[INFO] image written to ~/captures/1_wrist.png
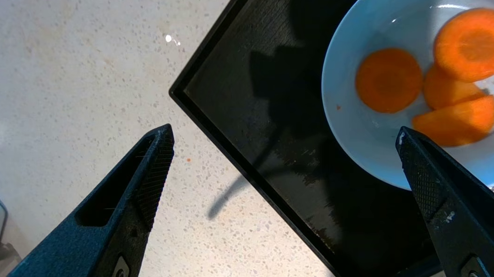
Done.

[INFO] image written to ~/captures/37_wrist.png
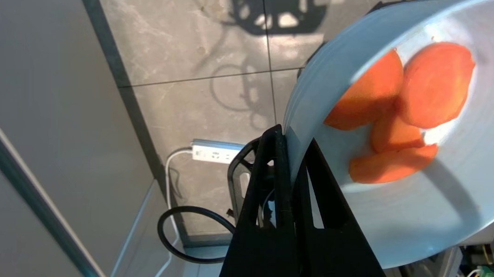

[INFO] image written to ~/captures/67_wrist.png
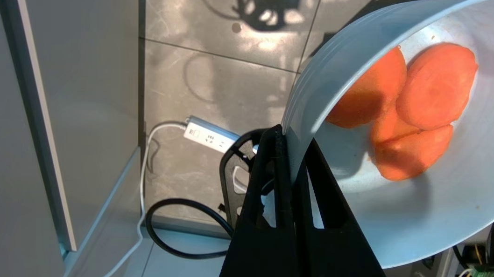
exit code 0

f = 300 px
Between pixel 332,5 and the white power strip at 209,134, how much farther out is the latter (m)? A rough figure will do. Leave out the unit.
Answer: 0.16
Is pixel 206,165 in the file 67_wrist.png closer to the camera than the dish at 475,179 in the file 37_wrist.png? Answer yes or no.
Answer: No.
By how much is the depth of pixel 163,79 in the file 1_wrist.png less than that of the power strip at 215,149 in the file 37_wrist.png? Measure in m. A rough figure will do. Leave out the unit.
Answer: 0.58
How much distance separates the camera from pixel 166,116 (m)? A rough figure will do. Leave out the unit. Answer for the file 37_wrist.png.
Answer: 0.87
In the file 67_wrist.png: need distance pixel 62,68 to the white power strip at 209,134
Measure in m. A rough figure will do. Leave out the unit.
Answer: 0.48
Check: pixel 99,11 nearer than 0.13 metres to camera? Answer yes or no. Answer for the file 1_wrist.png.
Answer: No.
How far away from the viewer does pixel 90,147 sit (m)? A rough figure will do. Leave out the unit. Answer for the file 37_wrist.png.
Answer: 0.59
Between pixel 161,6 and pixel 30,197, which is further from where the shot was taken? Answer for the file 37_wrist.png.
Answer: pixel 161,6
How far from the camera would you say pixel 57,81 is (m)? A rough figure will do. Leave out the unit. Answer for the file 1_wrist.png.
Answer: 0.36
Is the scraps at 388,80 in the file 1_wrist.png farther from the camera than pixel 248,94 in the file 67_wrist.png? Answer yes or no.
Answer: No.
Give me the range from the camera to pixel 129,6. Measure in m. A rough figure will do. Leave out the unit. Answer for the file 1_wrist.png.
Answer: 0.30
